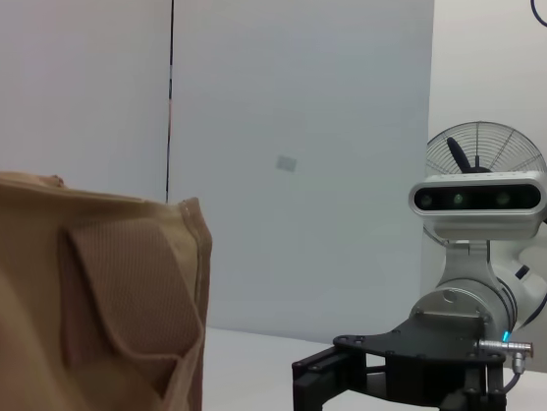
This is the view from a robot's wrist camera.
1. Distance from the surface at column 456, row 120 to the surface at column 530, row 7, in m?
From the surface at column 530, row 7 to the surface at column 456, row 120 it is 0.423 m.
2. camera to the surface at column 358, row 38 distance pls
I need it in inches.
From the viewpoint of this photo, the surface at column 358, row 38 is 33.5 in away.
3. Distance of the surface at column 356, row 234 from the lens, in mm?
Measured from the camera, the surface at column 356, row 234 is 860 mm away.
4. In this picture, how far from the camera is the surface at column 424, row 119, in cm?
The surface at column 424, row 119 lies at roughly 83.0 cm from the camera.
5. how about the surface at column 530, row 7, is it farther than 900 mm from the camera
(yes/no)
yes
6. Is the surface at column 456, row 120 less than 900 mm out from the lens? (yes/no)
no
